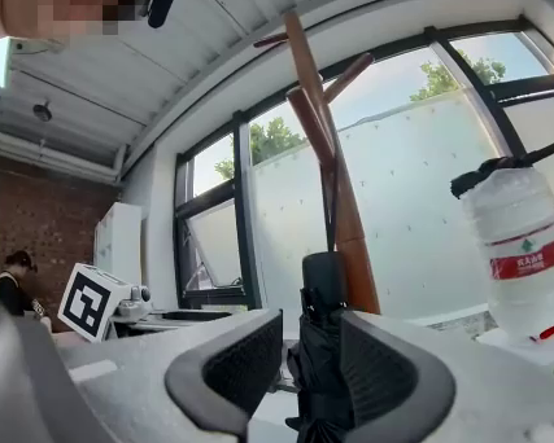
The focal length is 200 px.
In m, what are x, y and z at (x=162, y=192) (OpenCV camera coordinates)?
(-1.164, -0.288, 1.899)

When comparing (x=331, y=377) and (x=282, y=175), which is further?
(x=282, y=175)

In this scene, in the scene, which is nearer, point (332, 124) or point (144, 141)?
point (332, 124)

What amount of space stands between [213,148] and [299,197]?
1.216 m

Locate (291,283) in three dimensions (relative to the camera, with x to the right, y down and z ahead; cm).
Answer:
(8.5, 39.8, 123.1)

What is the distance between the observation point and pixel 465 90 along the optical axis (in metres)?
0.709

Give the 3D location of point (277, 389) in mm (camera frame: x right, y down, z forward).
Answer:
(-44, 1171, 1137)

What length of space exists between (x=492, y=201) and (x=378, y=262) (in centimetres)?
69.1

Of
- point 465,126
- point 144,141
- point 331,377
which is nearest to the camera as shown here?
point 331,377

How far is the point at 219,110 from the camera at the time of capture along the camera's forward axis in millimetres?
1636

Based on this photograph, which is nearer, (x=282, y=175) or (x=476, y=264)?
(x=476, y=264)

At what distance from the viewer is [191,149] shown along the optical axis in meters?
2.100

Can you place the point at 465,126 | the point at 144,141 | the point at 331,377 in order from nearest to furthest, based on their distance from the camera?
the point at 331,377
the point at 465,126
the point at 144,141

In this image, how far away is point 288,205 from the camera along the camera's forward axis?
1.315 meters

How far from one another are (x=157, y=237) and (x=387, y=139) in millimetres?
2026

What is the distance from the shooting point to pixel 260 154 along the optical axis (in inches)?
60.97

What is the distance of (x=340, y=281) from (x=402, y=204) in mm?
977

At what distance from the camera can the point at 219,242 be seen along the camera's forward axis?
1.780m

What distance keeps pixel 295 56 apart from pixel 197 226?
1912 mm

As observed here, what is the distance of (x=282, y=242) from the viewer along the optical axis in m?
1.306

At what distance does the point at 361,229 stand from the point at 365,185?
38.21 inches

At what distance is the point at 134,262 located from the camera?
1518 mm

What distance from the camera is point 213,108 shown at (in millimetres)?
1599
